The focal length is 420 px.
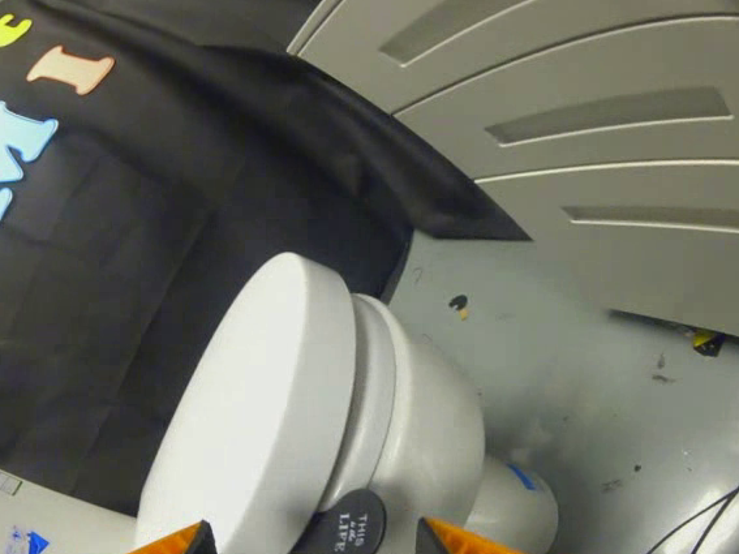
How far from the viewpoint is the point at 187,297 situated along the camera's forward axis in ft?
3.446

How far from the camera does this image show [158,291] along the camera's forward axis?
1016 millimetres

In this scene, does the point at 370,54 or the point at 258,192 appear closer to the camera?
the point at 370,54

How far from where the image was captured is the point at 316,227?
1.216 m

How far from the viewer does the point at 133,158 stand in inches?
38.61

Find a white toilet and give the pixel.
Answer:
(412,439)

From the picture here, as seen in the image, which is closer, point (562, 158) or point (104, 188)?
point (562, 158)

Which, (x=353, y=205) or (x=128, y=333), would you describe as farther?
(x=353, y=205)

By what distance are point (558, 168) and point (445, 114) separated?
111 millimetres

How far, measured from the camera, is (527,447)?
0.605 meters

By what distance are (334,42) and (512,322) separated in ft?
2.302

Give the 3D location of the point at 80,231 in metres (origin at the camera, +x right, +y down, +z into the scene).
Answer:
(-0.751, -0.172, 0.916)

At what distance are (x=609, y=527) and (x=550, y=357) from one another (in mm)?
363

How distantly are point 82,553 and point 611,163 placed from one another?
72.1cm

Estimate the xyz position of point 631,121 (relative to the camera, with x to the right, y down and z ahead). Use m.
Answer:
(0.174, -0.125, 0.216)

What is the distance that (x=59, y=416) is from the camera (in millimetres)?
867

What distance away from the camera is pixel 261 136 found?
44.59 inches

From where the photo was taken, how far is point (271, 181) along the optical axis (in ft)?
3.800
